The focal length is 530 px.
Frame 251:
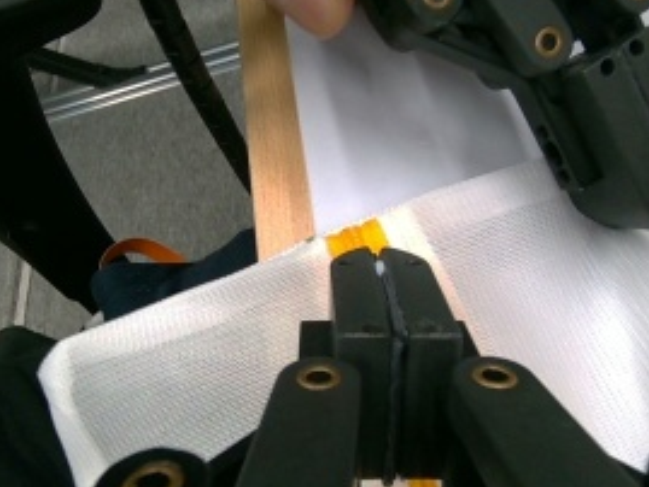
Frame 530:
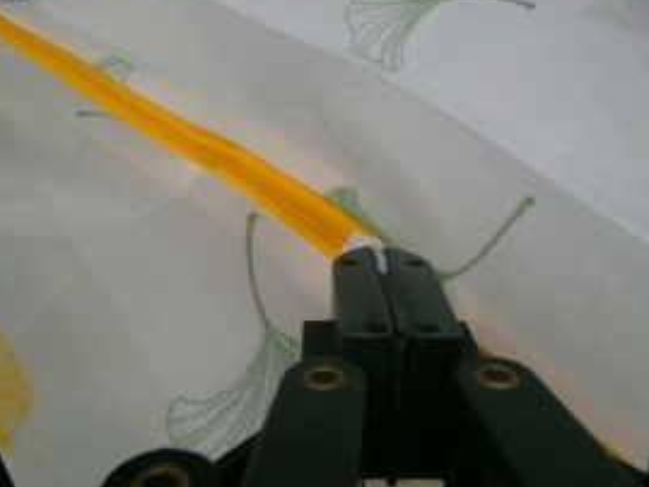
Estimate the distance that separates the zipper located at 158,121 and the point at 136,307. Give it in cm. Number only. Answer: 7.9
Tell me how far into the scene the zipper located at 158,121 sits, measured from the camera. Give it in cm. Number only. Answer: 19.7
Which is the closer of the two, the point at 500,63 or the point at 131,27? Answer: point at 500,63
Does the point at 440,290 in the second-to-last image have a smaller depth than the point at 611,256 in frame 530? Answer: Yes
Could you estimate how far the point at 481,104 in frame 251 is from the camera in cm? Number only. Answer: 14.7
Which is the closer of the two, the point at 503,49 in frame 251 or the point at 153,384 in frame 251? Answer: point at 503,49 in frame 251
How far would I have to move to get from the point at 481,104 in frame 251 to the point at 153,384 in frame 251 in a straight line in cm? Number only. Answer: 11.3
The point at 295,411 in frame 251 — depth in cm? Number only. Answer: 6.0
